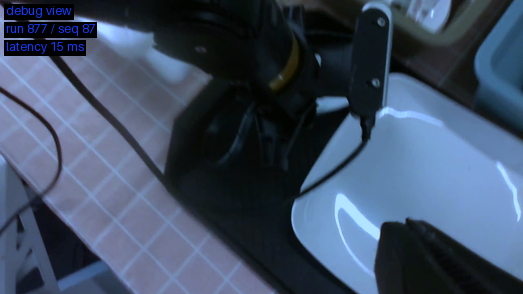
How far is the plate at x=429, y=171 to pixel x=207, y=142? Looks like 10.5 inches.
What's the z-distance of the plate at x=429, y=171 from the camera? It's about 17.1 inches away.
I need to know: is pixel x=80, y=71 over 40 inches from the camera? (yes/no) no
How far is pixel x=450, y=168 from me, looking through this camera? Around 17.0 inches.
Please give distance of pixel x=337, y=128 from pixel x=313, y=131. Straight line: 1.2 inches.
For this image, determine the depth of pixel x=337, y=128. 18.0 inches.
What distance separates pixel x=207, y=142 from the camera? Pixel x=207, y=142 sits about 18.3 inches away.
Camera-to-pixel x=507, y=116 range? Roughly 15.7 inches from the viewpoint.
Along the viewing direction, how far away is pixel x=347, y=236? Close to 16.5 inches.
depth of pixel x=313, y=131 Pixel x=313, y=131 sits about 18.0 inches away.
